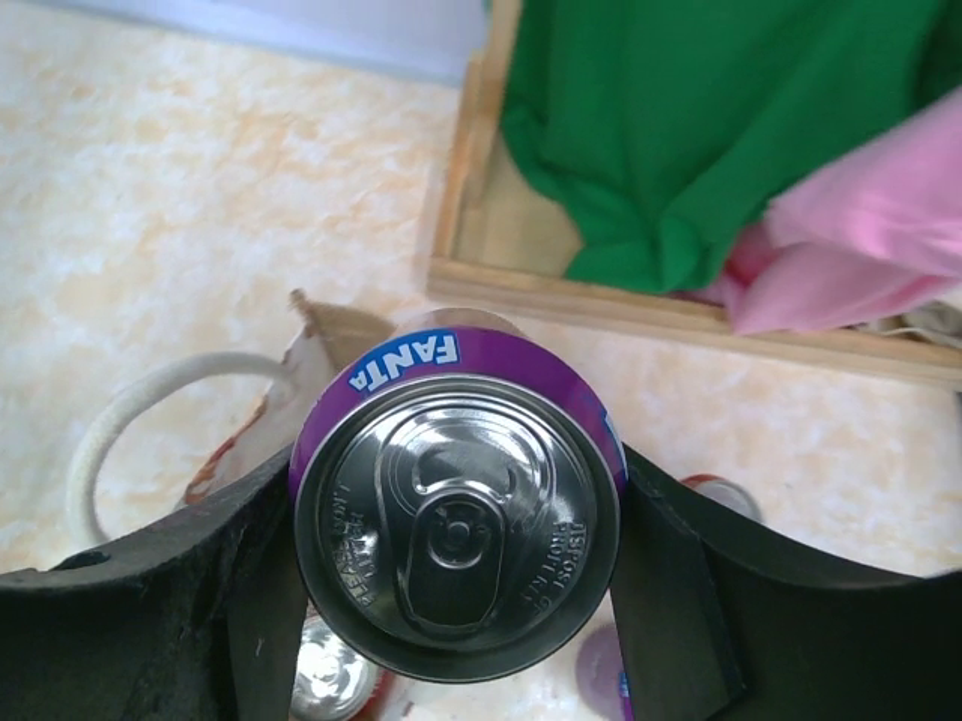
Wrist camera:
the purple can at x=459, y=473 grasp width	0.06m
